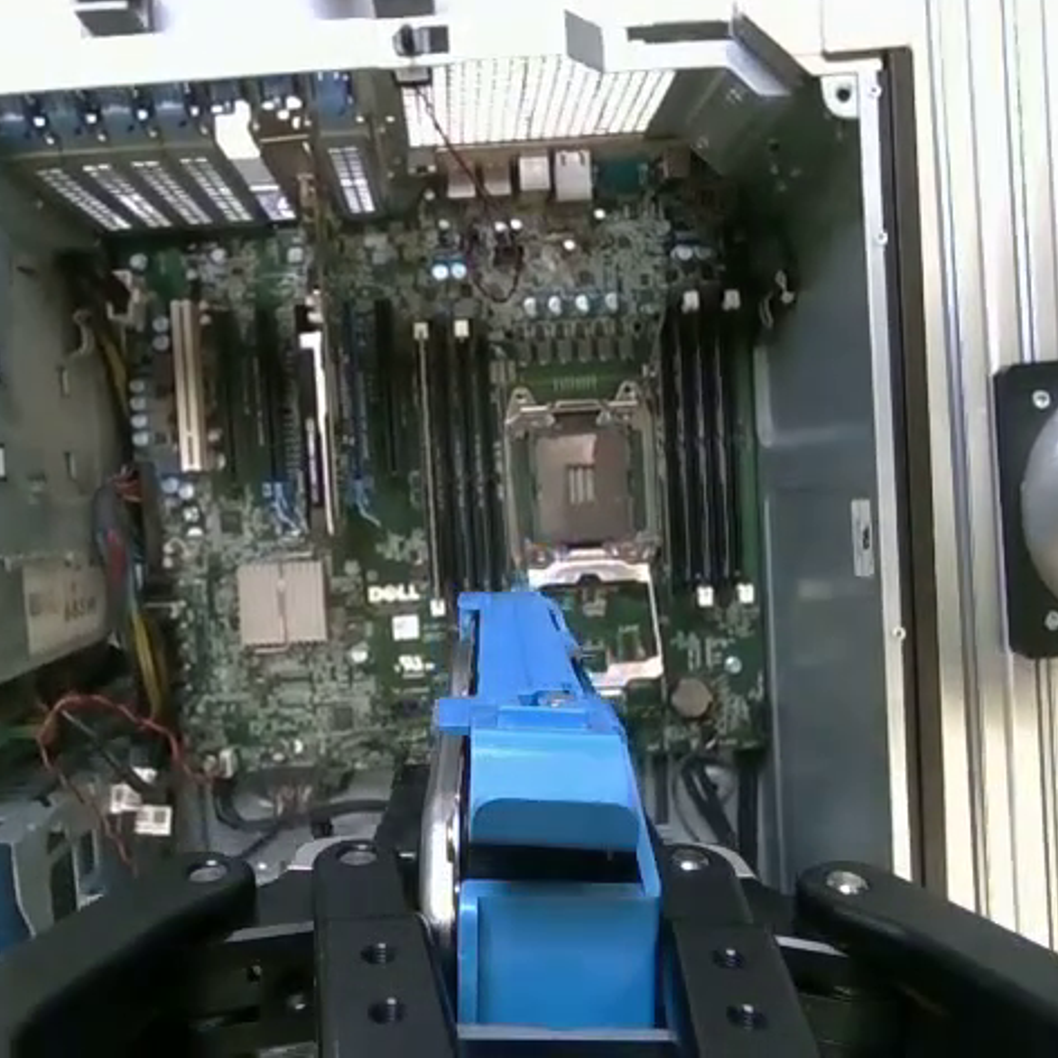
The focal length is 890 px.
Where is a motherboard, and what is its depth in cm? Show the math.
Pixel: (435, 402)
Edges: (151, 490), (751, 460)
Span in the image = sqrt((751 - 151)^2 + (490 - 460)^2) = 601 px
Physical span: about 31.2 cm
Depth = focal length * physical span / span in the image = 890 * 31.2 / 601 = 46.2 cm
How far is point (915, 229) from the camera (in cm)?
32.0
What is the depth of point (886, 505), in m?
0.33
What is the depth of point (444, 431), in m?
0.46
